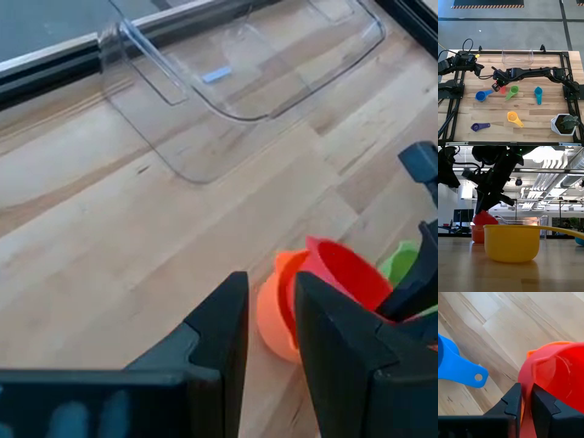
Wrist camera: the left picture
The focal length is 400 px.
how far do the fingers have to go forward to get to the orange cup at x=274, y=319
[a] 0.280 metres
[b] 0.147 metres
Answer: [b] 0.147 metres
